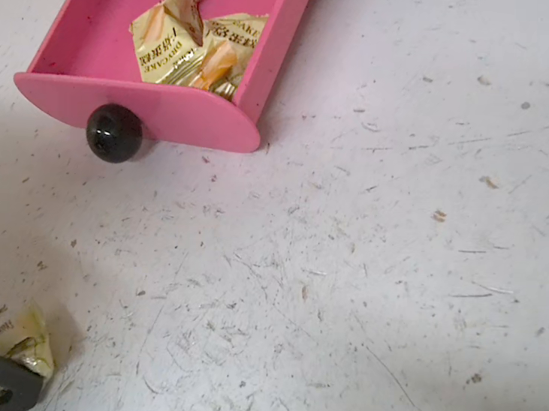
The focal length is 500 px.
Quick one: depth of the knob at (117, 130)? 278 mm.
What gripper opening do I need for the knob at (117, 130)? 30 mm.
